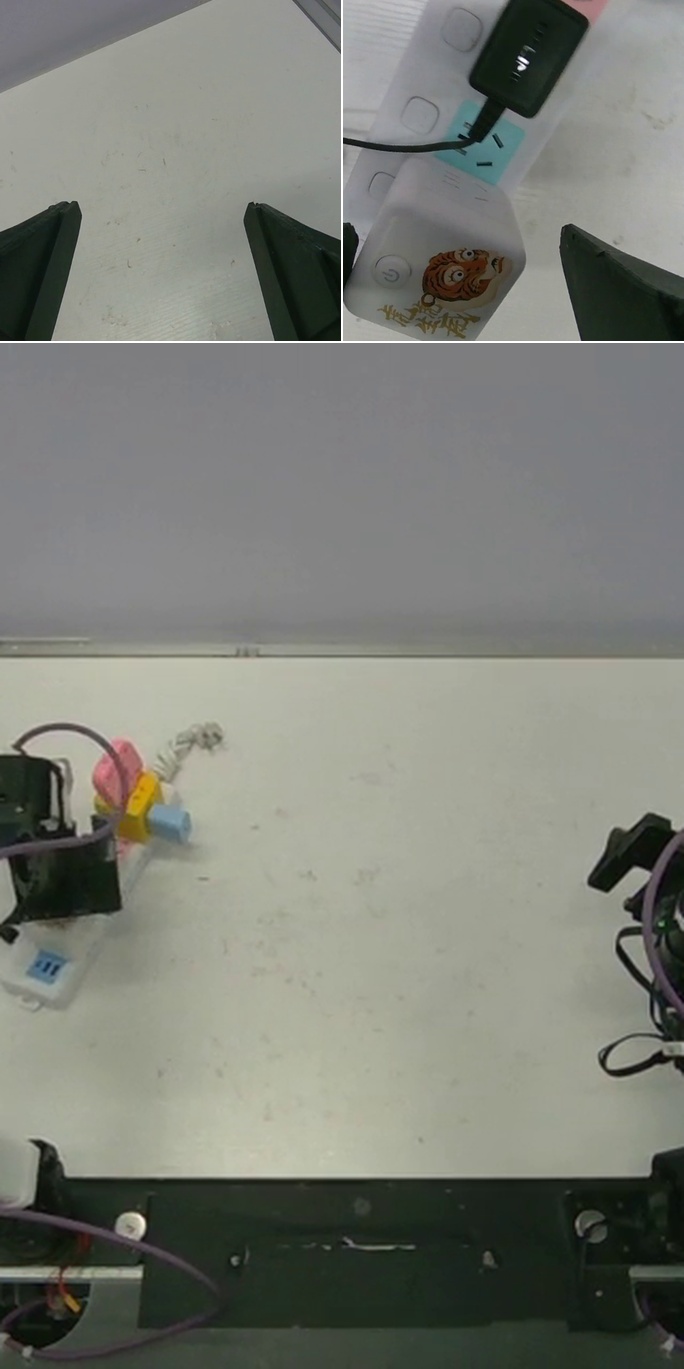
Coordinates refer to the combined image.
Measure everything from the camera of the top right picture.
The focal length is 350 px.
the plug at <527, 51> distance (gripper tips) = 9.4 centimetres
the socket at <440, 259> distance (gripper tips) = 2.9 centimetres
